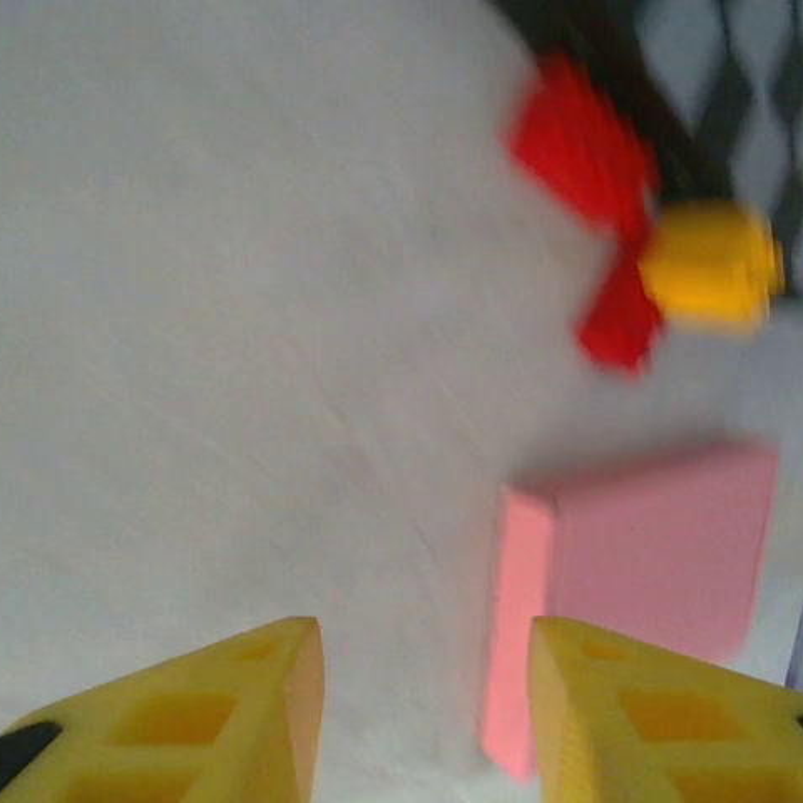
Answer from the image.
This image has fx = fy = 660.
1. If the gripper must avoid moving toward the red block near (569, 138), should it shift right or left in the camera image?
Left
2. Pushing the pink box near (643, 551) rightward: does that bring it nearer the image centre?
No
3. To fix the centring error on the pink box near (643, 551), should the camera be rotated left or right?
Right
